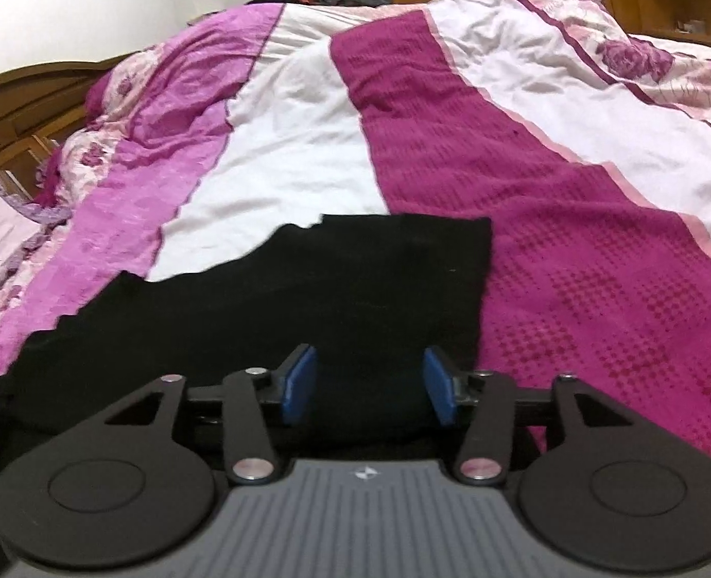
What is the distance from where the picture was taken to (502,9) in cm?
55.4

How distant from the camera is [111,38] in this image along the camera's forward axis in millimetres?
1413

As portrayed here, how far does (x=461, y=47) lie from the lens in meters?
0.54

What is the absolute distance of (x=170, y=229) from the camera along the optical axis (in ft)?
1.55

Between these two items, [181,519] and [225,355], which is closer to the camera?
[181,519]

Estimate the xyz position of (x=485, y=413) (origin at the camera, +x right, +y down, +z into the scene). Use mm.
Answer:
(27, 27, 75)

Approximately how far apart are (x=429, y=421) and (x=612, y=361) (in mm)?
95

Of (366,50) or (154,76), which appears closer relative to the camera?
(366,50)

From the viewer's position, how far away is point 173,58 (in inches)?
34.47

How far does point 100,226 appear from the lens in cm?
63.4

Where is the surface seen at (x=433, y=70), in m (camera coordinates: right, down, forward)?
(0.120, -0.340, 0.524)

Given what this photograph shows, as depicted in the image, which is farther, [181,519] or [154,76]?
[154,76]

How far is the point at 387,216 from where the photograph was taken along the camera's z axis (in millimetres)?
306

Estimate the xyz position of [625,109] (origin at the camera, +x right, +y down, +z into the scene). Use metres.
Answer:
(0.333, -0.216, 0.350)

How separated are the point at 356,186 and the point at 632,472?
381mm

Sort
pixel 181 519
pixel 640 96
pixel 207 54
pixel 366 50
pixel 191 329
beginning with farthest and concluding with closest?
pixel 207 54 > pixel 366 50 > pixel 640 96 > pixel 191 329 > pixel 181 519

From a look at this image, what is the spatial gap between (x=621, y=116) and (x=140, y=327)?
1.820 ft

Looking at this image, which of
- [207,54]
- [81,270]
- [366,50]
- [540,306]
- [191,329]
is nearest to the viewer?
[540,306]

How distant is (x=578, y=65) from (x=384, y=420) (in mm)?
559

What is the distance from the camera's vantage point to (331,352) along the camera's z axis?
20.8 cm

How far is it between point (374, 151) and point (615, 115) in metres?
0.30

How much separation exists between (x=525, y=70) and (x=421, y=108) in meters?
0.18

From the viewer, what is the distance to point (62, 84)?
1.12 metres
